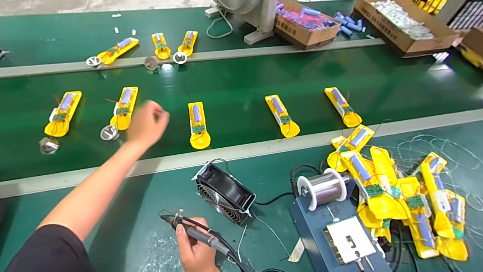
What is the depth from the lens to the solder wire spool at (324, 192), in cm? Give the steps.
Opposite edges: (298, 193), (346, 179)
Actual size across the line of sight ≈ 10.1 cm
Apparent size = √((346 - 298)² + (193 - 179)²) = 50 px
Focal length ≈ 220 px
Depth = focal length · actual size / apparent size = 220 · 10.1 / 50 = 44.4 cm
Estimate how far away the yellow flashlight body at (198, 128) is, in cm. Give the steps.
Opposite edges: (198, 101), (200, 149)
Actual size across the line of sight ≈ 13.9 cm
Apparent size = √((200 - 198)² + (149 - 101)²) = 48 px
Depth = focal length · actual size / apparent size = 220 · 13.9 / 48 = 63.7 cm
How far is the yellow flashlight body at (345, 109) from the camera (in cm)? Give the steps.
Opposite edges: (325, 88), (356, 126)
Actual size across the line of sight ≈ 16.1 cm
Apparent size = √((356 - 325)² + (126 - 88)²) = 49 px
Depth = focal length · actual size / apparent size = 220 · 16.1 / 49 = 72.3 cm
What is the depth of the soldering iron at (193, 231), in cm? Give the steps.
Opposite edges: (159, 212), (230, 254)
Actual size across the line of sight ≈ 14.7 cm
Apparent size = √((230 - 159)² + (254 - 212)²) = 82 px
Depth = focal length · actual size / apparent size = 220 · 14.7 / 82 = 39.4 cm
